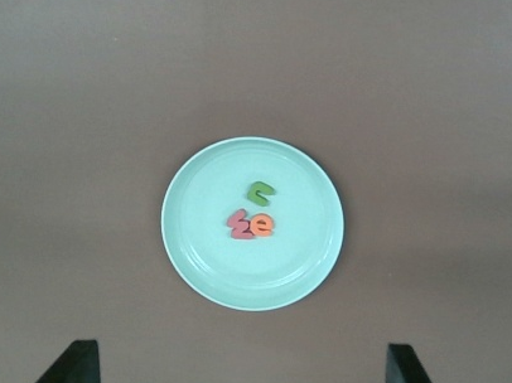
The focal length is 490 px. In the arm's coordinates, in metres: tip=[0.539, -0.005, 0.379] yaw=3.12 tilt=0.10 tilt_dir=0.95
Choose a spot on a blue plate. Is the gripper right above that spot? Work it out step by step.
Blue plate: pixel (264, 272)
Going straight down, the gripper lands at: (284, 165)
Offset right in the picture ~ -0.024 m
Offset up in the picture ~ -0.127 m
Picture right, in the arm's axes = (cos(yaw), sin(yaw)) = (cos(3.12), sin(3.12)) = (-1.000, 0.022)
Picture up, in the arm's axes = (-sin(yaw), cos(yaw)) = (-0.022, -1.000)
Move = offset right * picture right + offset up * picture up = -0.024 * (-1.000, 0.022) + (-0.127) * (-0.022, -1.000) = (0.027, 0.126) m
Target = tip + move = (0.539, -0.005) + (0.027, 0.126) = (0.566, 0.121) m
Distance to move = sqrt(0.027**2 + 0.126**2) = 0.129 m
Lined up (within 0.02 m)? 0.129 >= 0.02, so no
